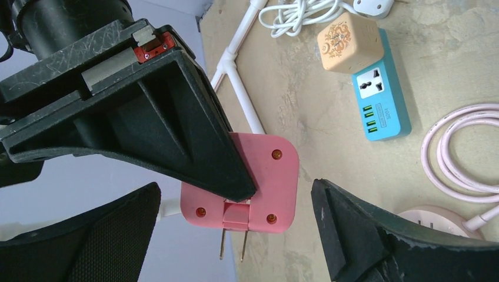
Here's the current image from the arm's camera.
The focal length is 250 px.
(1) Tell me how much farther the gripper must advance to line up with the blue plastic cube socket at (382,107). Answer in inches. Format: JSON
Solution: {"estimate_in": 6.9}
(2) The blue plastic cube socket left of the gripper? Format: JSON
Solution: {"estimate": false}
